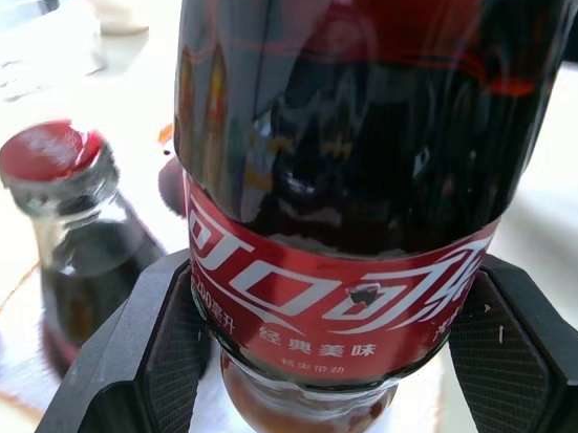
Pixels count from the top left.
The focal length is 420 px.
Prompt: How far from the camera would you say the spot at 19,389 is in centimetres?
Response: 14.2 cm

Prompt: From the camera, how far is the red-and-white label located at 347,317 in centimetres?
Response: 5.8 cm

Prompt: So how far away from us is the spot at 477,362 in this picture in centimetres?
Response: 7.5 cm

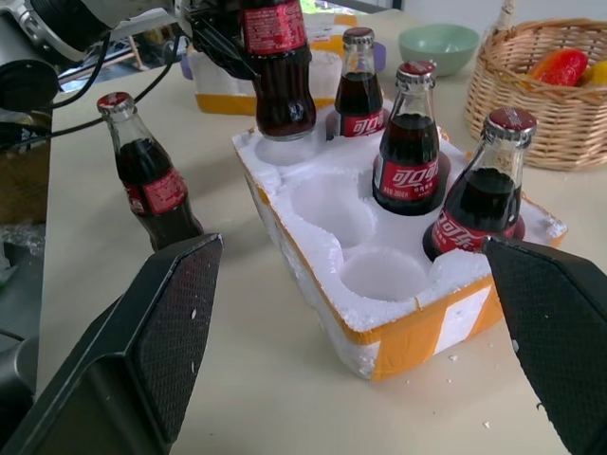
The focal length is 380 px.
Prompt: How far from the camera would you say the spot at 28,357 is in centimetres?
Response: 44.4 cm

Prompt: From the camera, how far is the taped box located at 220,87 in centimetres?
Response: 56.4 cm

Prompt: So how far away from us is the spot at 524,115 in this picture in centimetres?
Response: 21.3 cm

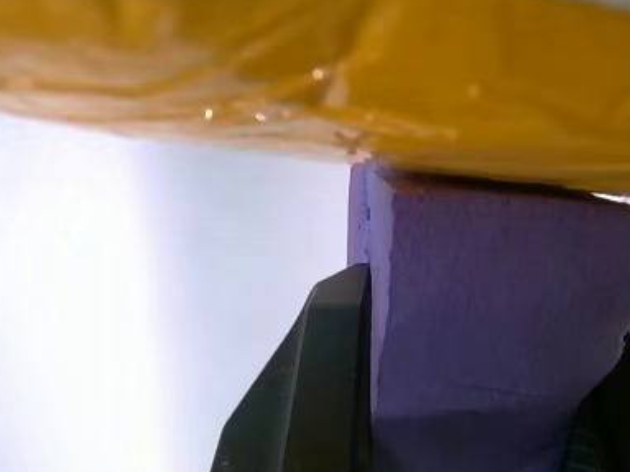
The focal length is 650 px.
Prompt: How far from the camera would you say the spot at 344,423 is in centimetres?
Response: 6.1 cm

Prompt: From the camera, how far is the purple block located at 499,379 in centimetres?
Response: 6.3 cm

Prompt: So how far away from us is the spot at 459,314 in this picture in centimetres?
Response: 6.0 cm

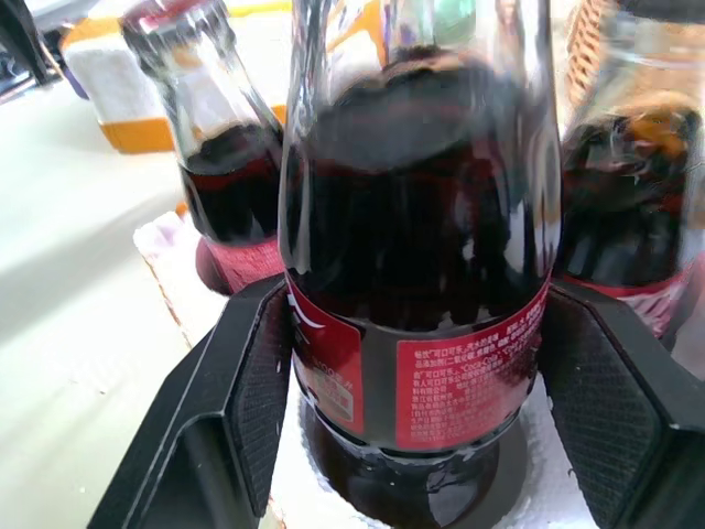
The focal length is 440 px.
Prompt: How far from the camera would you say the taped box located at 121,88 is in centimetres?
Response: 36.7 cm

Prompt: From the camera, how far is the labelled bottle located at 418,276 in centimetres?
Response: 6.3 cm

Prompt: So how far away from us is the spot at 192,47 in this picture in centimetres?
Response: 11.6 cm

